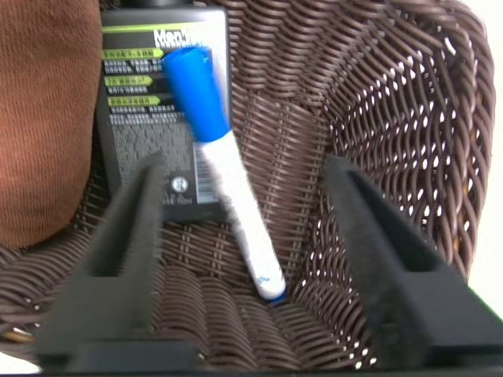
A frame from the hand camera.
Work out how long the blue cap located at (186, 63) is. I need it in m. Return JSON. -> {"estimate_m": 0.042}
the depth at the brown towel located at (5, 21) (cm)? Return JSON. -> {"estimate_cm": 10.6}
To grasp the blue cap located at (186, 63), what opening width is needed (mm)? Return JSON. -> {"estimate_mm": 19}
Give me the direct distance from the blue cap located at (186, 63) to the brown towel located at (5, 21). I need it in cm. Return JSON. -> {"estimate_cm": 6.5}
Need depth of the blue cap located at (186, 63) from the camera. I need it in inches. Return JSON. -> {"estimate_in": 5.8}
